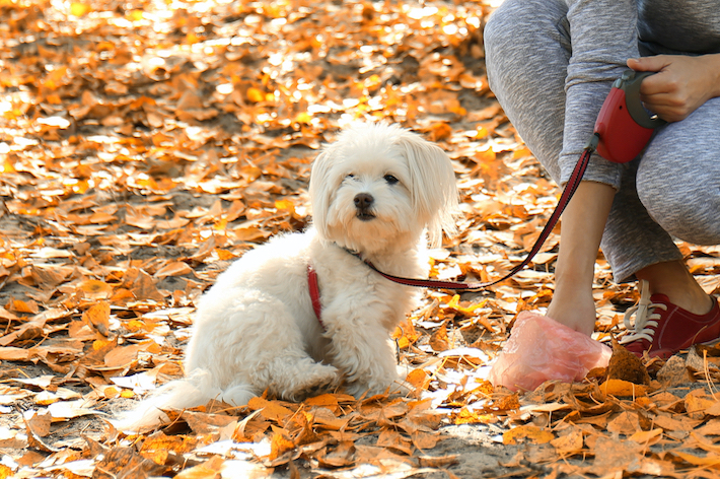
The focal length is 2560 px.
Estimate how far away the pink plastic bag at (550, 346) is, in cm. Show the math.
Endpoints: (514, 321), (608, 365)
Actual span ≈ 12.8 cm
Span in pixels = √((608 - 514)² + (365 - 321)²) = 104 px
Distance = focal length × actual span / span in pixels = 2560 × 12.8 / 104 = 315.1 cm
